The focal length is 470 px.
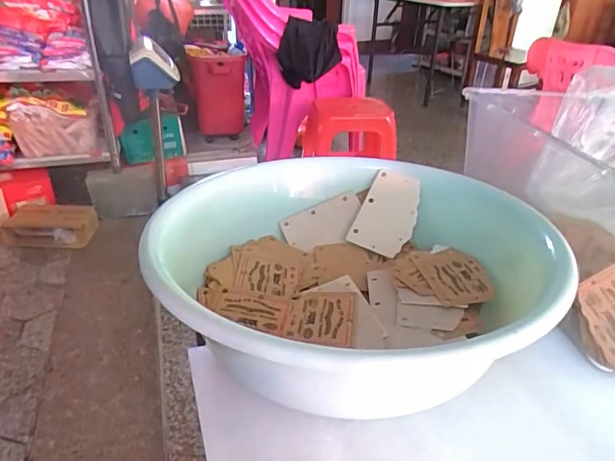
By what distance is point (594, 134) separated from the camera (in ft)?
1.665

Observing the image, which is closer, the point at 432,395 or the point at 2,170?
the point at 432,395

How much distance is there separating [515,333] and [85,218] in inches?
75.38

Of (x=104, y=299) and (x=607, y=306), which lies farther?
(x=104, y=299)

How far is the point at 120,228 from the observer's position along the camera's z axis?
76.82 inches

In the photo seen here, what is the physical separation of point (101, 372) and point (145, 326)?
0.672 feet

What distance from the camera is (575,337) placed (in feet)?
1.226

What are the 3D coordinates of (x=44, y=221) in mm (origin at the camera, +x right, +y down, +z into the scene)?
(-1058, -35, 1880)

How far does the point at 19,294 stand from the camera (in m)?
1.583

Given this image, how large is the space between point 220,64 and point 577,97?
70.11 inches

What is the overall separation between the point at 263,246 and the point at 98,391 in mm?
1012

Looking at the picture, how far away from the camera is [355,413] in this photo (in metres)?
0.293

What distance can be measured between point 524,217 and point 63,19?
6.549 feet

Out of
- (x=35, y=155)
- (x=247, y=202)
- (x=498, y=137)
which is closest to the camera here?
(x=247, y=202)

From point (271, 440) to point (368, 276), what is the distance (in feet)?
0.559

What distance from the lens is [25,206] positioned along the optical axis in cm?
192.7

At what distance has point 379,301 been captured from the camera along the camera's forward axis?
38.1 cm

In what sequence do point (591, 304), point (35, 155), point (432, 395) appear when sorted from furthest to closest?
point (35, 155)
point (591, 304)
point (432, 395)

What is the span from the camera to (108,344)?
1.396 m

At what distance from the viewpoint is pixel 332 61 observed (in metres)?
1.988

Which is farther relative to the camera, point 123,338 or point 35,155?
point 35,155

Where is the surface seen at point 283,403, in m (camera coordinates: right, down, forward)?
(-0.015, 0.111, 0.300)

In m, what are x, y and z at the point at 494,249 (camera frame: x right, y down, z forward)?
(0.160, 0.017, 0.400)
